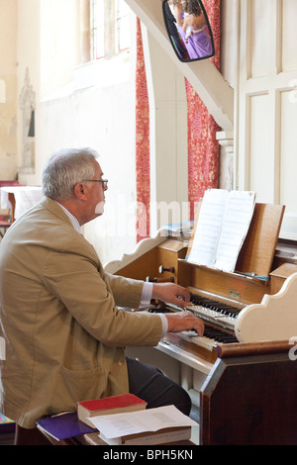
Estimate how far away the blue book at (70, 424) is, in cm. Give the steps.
Edges: (37, 422), (96, 431)
Physical size ≈ 19.4 cm
Size in pixels = √((96 − 37)² + (431 − 422)²) = 60 px
Focal length ≈ 670 px
Depth = focal length × physical size / size in pixels = 670 × 19.4 / 60 = 216.6 cm
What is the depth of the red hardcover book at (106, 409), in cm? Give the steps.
Edges: (77, 415), (146, 404)
Physical size ≈ 23.0 cm
Size in pixels = √((146 − 77)² + (415 − 404)²) = 70 px
Depth = focal length × physical size / size in pixels = 670 × 23.0 / 70 = 220.1 cm
